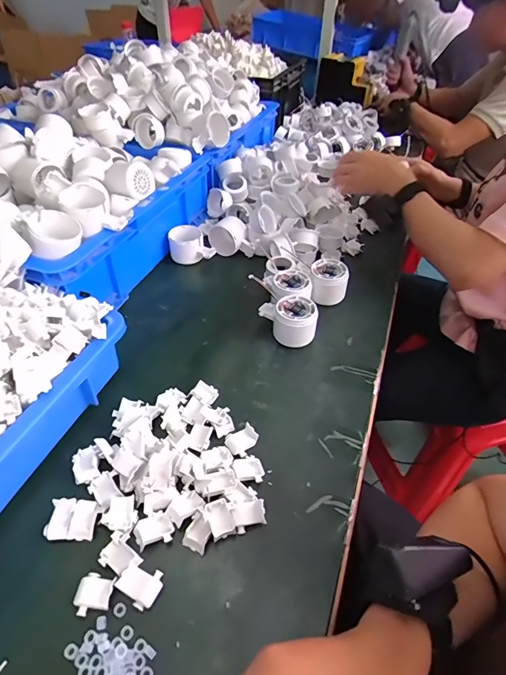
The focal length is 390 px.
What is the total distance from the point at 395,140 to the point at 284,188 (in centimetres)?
59.3

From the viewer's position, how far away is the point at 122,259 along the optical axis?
0.563 m

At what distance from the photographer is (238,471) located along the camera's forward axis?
1.310 feet

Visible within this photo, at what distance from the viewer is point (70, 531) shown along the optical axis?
353 mm

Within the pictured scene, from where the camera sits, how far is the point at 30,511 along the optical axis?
363 mm

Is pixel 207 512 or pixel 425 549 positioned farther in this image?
pixel 207 512

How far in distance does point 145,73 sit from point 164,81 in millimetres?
37

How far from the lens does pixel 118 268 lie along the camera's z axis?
0.561m

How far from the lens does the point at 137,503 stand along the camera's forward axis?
37.4 cm

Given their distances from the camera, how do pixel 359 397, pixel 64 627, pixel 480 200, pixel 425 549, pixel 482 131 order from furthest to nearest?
pixel 482 131
pixel 480 200
pixel 359 397
pixel 64 627
pixel 425 549

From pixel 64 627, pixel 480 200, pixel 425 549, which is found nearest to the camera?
pixel 425 549

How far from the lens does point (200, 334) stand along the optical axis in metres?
0.558

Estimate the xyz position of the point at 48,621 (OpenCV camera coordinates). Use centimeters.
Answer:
(-16.2, 22.5, 30.9)

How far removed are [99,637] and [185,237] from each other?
539 mm

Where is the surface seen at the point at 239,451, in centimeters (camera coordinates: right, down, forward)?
(-1.5, 12.1, 41.7)

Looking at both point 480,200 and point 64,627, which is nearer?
point 64,627

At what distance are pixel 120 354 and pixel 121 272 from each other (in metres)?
0.126

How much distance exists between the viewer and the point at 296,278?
0.578 meters

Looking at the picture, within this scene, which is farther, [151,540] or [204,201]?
[204,201]

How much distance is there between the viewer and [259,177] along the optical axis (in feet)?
2.756

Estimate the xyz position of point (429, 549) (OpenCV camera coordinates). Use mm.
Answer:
(119, 143, 264)

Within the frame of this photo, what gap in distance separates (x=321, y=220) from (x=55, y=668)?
0.722 m

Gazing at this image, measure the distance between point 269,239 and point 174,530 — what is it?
1.546ft
